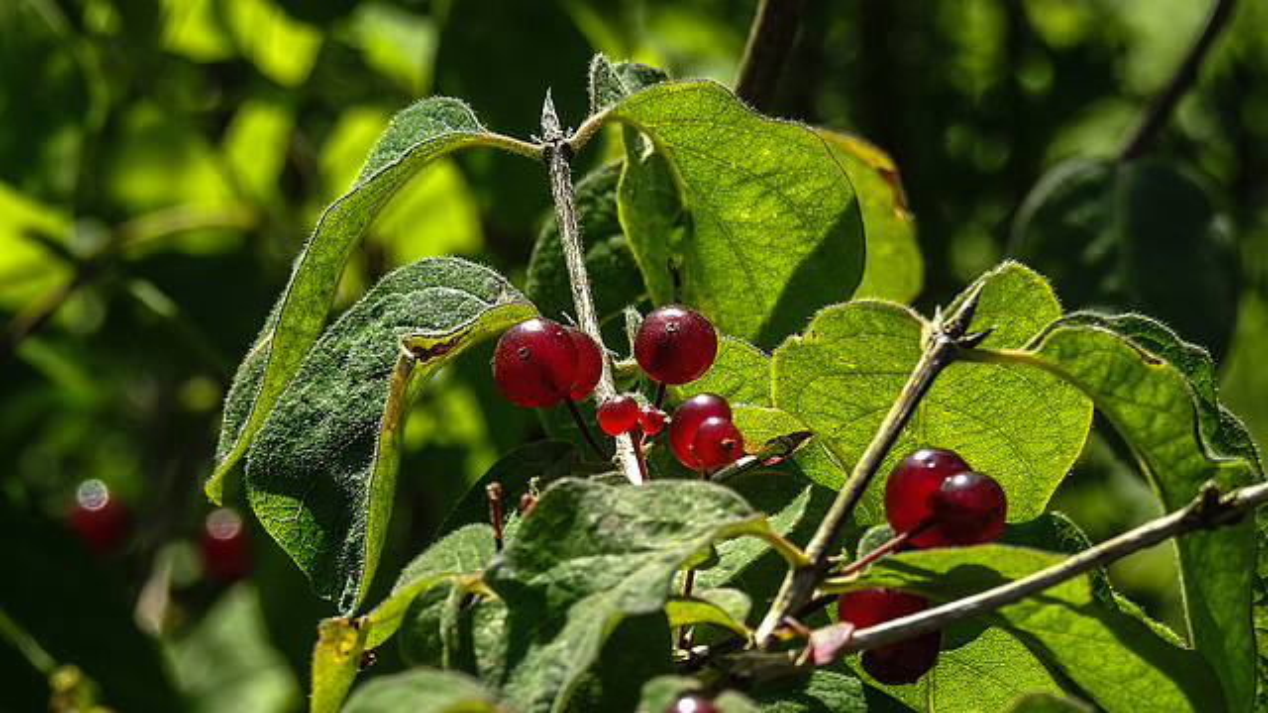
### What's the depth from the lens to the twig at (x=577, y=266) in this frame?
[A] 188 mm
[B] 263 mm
A

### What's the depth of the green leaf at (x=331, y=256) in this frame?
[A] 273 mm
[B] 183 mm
B

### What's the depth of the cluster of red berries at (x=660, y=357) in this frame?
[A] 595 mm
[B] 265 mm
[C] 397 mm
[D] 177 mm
D

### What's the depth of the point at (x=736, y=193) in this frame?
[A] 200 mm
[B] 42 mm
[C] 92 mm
A

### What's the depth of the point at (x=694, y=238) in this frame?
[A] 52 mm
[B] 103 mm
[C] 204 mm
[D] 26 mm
C

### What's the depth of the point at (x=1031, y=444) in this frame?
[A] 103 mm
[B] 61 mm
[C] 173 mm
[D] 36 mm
C

